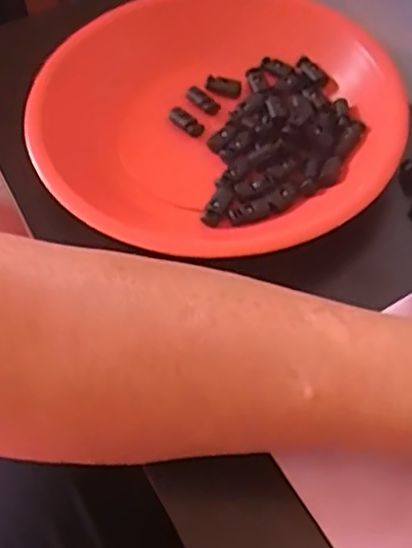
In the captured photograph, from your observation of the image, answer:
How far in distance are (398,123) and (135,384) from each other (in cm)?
20.1

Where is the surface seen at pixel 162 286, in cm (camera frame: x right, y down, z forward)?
(-1.6, 0.5, 25.9)

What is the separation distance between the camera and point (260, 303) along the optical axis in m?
0.260

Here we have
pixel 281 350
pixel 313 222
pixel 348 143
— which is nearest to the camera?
pixel 281 350

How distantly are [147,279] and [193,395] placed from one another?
4.6cm

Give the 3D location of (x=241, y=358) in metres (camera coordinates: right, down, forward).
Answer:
(0.013, 0.030, 0.250)

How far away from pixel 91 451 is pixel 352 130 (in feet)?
0.706

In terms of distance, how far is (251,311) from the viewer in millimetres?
258

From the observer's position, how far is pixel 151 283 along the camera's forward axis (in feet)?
0.851

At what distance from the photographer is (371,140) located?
366 mm

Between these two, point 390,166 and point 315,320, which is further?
point 390,166

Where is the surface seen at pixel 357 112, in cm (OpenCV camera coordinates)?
(8.2, -8.8, 38.5)

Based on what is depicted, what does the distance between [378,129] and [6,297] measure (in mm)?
215

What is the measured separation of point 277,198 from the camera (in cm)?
36.0

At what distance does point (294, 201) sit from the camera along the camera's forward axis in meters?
0.361

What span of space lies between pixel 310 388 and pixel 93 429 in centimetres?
8.3

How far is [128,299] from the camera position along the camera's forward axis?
0.256m

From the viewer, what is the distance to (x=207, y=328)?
0.832 feet

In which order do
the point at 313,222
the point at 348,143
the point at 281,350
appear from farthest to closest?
the point at 348,143 → the point at 313,222 → the point at 281,350

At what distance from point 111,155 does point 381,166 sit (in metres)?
0.152

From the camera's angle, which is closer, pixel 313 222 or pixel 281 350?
pixel 281 350

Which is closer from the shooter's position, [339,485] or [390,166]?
[339,485]

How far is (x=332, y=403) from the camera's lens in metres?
0.245
